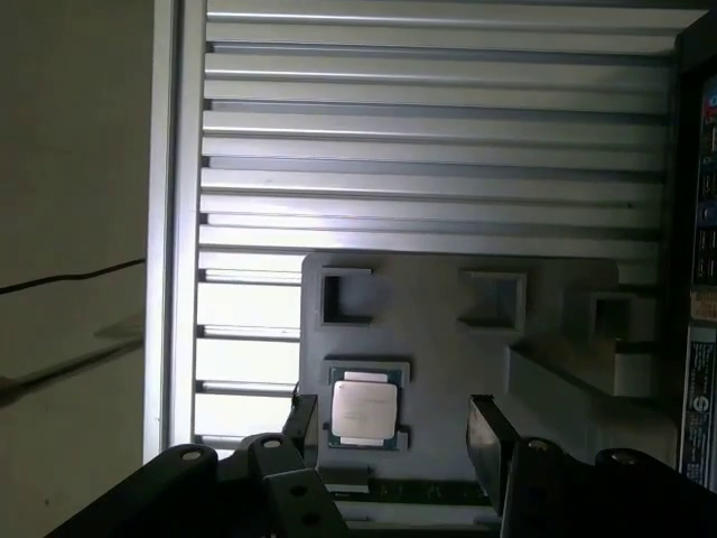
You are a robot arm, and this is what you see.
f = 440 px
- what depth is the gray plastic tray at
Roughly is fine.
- 30 centimetres.
